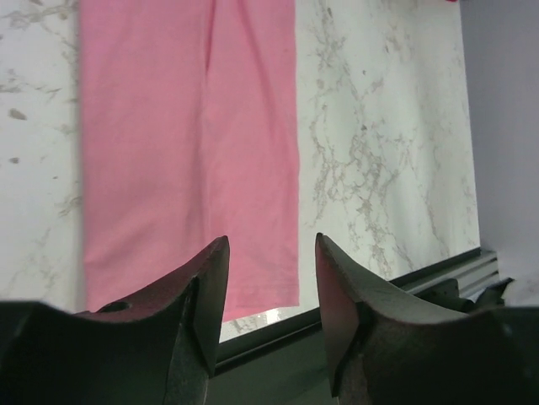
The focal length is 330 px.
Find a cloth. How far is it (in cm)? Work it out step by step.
Position in the image: (191, 160)
Endpoints: (82, 160), (298, 160)
Size in pixels = 298 - 82 = 216 px
True size ~ 22.6 cm
Distance from the camera = focal length * true size / size in pixels = 330 * 22.6 / 216 = 34.5 cm
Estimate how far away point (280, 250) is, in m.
0.378
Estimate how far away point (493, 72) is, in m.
0.686
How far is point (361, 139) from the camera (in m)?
0.471
